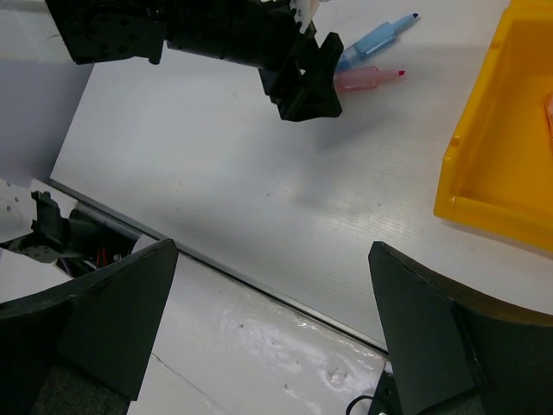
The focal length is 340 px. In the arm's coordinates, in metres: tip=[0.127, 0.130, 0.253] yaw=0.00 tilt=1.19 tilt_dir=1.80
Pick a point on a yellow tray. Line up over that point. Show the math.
Yellow tray: at (496, 177)
Where the gripper would land: (393, 275)
Error right in the picture ~ 0.105 m
Error up in the picture ~ 0.091 m
Picture right, in the arm's axes = (cos(yaw), sin(yaw)) = (cos(0.00), sin(0.00)) = (1.000, 0.000)
Picture up, in the arm's axes = (-sin(yaw), cos(yaw)) = (0.000, 1.000)
Move = error right * picture right + error up * picture up = 0.105 * (1.000, 0.000) + 0.091 * (0.000, 1.000) = (0.105, 0.091) m
Target = tip + move = (0.127, 0.130) + (0.105, 0.091) = (0.232, 0.221) m
Length of the move = sqrt(0.105**2 + 0.091**2) = 0.139 m
Lined up before the move (within 0.02 m)? 0.139 >= 0.02, so no
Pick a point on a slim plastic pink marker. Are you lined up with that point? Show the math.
Slim plastic pink marker: at (365, 78)
Where the gripper would land: (393, 275)
Error right in the picture ~ -0.013 m
Error up in the picture ~ 0.232 m
Picture right, in the arm's axes = (cos(yaw), sin(yaw)) = (cos(0.00), sin(0.00)) = (1.000, 0.000)
Picture up, in the arm's axes = (-sin(yaw), cos(yaw)) = (0.000, 1.000)
Move = error right * picture right + error up * picture up = -0.013 * (1.000, 0.000) + 0.232 * (0.000, 1.000) = (-0.013, 0.232) m
Target = tip + move = (0.127, 0.130) + (-0.013, 0.232) = (0.114, 0.362) m
Length of the move = sqrt((-0.013)**2 + 0.232**2) = 0.232 m
Lined up (within 0.02 m)? 0.232 >= 0.02, so no
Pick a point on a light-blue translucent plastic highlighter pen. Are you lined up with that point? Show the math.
Light-blue translucent plastic highlighter pen: at (383, 36)
Where the gripper would land: (393, 275)
Error right in the picture ~ 0.012 m (measured in the arm's xy plane; from this camera angle, the point appears left of the landing spot)
Error up in the picture ~ 0.280 m
Picture right, in the arm's axes = (cos(yaw), sin(yaw)) = (cos(0.00), sin(0.00)) = (1.000, 0.000)
Picture up, in the arm's axes = (-sin(yaw), cos(yaw)) = (0.000, 1.000)
Move = error right * picture right + error up * picture up = 0.012 * (1.000, 0.000) + 0.280 * (0.000, 1.000) = (0.012, 0.280) m
Target = tip + move = (0.127, 0.130) + (0.012, 0.280) = (0.139, 0.410) m
Length of the move = sqrt(0.012**2 + 0.280**2) = 0.280 m
Lined up (within 0.02 m)? 0.280 >= 0.02, so no
